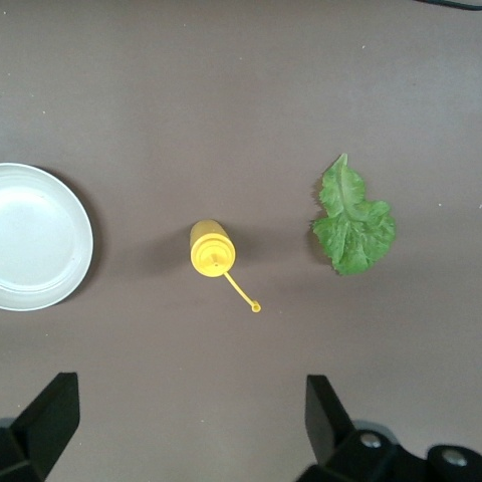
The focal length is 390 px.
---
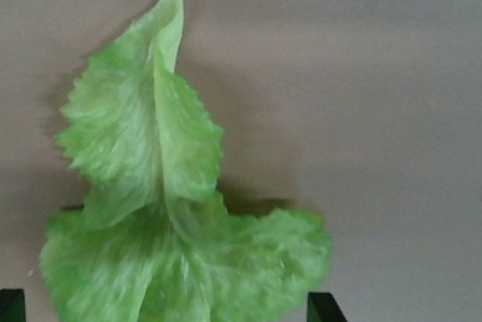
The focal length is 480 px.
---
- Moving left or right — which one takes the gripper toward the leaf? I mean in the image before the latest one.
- right
